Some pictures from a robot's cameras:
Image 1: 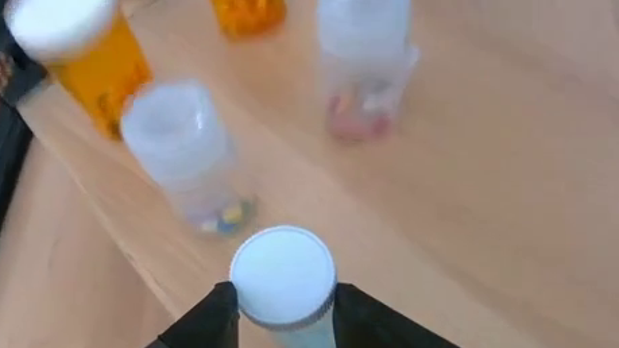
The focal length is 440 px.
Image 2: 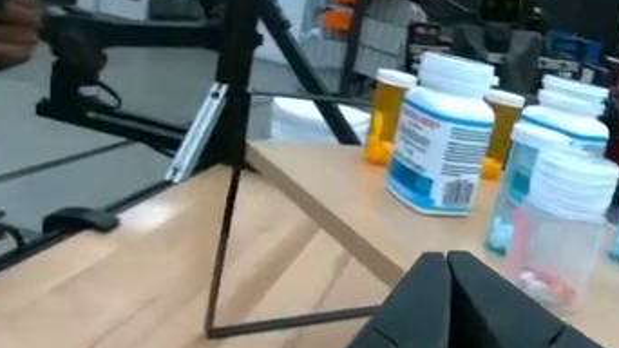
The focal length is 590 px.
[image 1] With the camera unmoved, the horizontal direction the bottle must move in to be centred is right.
